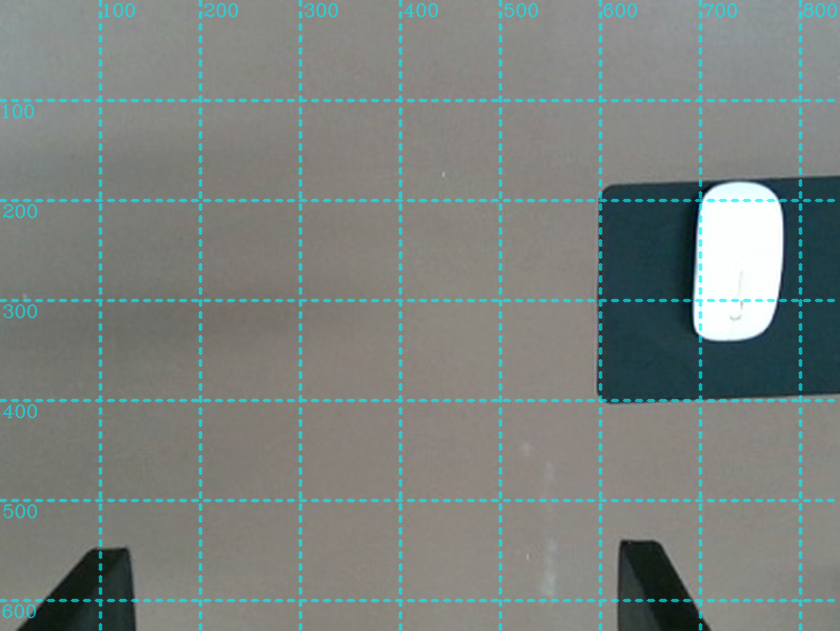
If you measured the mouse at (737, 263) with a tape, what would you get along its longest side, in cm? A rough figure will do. Around 11 cm.
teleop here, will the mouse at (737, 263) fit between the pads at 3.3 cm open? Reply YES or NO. NO.
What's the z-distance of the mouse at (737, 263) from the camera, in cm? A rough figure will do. Around 56 cm.
